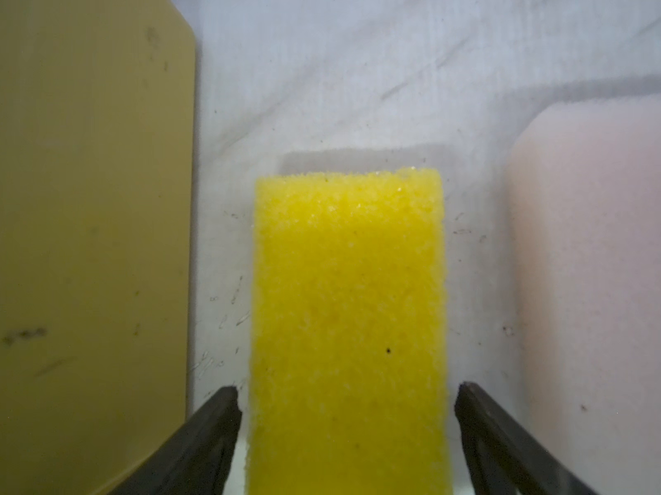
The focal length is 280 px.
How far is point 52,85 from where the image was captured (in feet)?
0.241

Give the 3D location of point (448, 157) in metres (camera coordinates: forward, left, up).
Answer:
(0.114, -0.050, 0.035)

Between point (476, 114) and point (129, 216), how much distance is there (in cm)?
13.6

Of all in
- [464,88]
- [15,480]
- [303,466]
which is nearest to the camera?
[15,480]

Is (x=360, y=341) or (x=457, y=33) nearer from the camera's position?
(x=360, y=341)

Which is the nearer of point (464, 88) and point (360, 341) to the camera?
point (360, 341)

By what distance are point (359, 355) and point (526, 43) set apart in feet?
0.454

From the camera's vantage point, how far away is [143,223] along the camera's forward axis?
0.099 m

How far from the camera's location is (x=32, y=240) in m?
0.069

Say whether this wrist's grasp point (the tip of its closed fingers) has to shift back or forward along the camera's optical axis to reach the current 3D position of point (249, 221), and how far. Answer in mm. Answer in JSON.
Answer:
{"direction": "forward", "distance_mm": 32}

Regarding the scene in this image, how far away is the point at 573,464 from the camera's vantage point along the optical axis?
7.5cm

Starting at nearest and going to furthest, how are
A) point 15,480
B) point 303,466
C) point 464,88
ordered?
1. point 15,480
2. point 303,466
3. point 464,88

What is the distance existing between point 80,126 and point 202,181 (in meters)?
0.056

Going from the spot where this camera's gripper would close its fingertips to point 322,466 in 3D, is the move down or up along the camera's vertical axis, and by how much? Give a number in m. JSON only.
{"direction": "down", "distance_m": 0.017}

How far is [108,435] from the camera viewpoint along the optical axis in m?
0.085

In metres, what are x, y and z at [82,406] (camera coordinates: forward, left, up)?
(0.079, 0.066, -0.039)

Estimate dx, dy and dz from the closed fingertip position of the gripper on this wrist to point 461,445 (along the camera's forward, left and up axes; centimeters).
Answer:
(0.6, -4.3, -2.0)

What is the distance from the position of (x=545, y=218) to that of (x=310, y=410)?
9.5 cm

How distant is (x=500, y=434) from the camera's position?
0.230ft

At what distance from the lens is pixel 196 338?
0.126m

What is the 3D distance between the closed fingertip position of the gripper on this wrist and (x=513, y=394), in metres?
0.061

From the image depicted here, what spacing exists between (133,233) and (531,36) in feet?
0.563

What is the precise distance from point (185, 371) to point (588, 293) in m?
0.143

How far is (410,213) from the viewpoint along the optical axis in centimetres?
9.4

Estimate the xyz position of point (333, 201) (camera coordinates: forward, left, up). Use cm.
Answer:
(9.9, -0.1, 1.6)

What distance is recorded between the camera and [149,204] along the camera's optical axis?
10.3 cm
